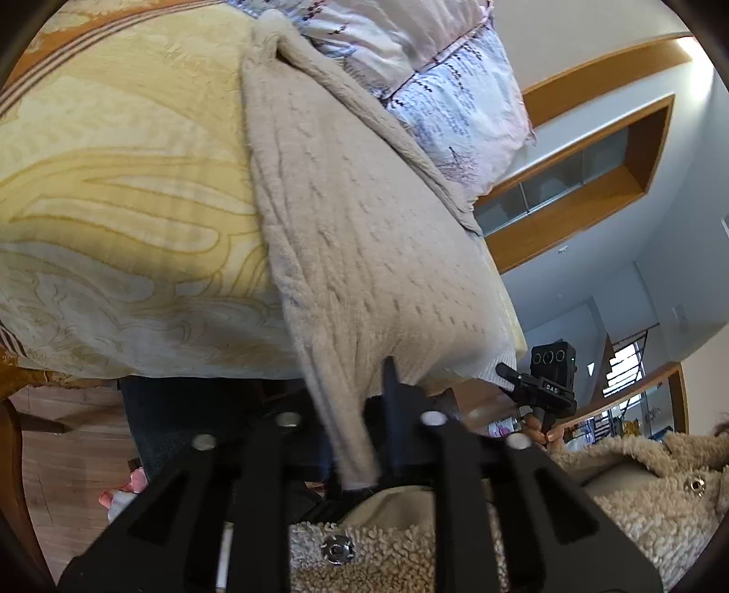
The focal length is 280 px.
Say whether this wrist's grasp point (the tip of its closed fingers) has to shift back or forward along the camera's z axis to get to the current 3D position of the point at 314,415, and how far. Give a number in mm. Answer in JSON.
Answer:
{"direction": "back", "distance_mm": 51}

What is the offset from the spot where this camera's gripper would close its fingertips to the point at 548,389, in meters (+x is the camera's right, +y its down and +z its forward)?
(0.272, 0.098, 0.200)

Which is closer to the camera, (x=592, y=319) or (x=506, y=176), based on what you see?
(x=506, y=176)

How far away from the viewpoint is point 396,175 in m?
0.23

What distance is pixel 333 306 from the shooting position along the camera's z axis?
0.313 feet

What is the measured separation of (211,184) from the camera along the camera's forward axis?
0.07 meters

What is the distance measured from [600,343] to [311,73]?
197.63 inches

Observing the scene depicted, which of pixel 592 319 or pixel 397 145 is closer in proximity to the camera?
pixel 397 145

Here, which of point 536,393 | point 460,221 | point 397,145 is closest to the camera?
point 397,145

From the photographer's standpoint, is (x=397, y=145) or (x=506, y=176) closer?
(x=397, y=145)

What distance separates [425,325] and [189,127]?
5.70 inches

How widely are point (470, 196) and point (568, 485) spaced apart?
70.6cm

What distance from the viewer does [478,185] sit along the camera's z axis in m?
0.61

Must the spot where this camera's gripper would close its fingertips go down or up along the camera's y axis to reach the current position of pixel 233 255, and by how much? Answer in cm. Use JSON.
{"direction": "up", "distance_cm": 4.7}

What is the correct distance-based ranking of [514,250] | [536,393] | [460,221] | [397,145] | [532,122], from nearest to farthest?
[397,145] → [536,393] → [460,221] → [532,122] → [514,250]

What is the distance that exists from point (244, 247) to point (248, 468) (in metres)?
0.06

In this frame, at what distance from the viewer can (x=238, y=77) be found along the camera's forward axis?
10.7cm

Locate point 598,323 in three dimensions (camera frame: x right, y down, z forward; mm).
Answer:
(3800, 405, 3324)

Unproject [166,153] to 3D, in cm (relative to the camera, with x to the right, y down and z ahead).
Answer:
(-6.2, -4.6, 6.4)

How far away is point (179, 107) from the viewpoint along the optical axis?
6.9 centimetres

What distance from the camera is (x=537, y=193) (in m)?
1.52

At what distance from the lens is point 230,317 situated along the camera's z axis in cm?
8.7

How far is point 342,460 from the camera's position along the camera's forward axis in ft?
0.23

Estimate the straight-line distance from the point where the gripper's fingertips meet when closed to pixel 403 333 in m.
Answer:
0.03

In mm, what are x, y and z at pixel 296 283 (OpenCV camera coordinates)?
(-20, -5, 85)

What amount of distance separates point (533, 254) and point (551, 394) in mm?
1634

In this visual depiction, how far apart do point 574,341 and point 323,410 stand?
4952 millimetres
